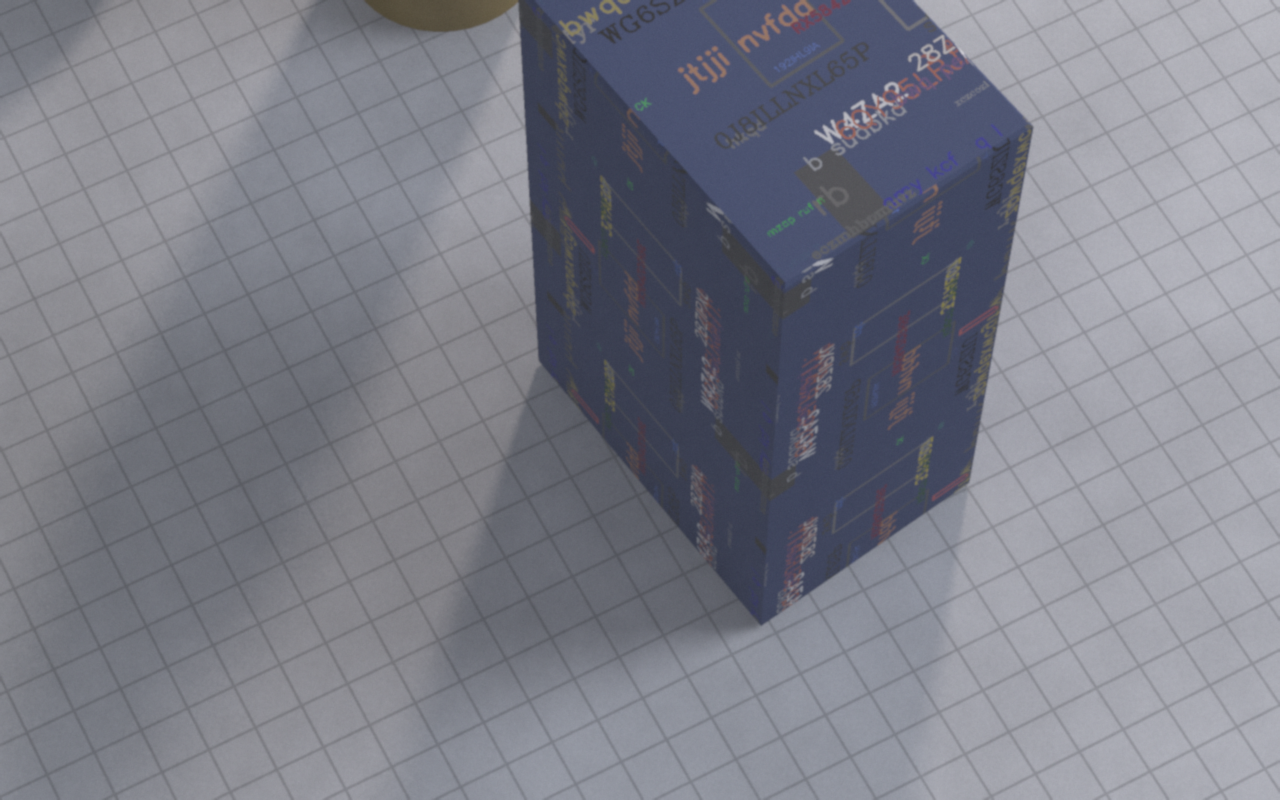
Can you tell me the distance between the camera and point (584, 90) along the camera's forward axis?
2.305 ft

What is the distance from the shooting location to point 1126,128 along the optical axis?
872 millimetres

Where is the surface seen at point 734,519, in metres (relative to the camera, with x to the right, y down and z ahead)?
(0.021, 0.027, 0.777)

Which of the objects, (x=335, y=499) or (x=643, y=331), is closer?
(x=643, y=331)

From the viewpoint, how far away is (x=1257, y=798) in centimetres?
78.6

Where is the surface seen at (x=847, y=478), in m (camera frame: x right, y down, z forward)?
(0.046, 0.017, 0.769)

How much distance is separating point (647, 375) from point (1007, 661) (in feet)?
0.363

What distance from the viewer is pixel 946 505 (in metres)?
0.821

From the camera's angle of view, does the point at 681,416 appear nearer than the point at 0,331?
Yes

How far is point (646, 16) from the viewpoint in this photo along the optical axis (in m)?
0.699

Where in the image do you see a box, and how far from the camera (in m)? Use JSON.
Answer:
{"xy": [770, 263], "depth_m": 0.671}

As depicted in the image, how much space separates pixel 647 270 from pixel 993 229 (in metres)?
0.074

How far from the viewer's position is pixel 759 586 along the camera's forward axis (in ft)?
2.590

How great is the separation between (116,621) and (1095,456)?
0.236 metres

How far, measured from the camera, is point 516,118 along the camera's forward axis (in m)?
0.874

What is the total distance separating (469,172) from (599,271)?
115mm

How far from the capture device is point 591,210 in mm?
741

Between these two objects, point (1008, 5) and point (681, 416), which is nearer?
point (681, 416)
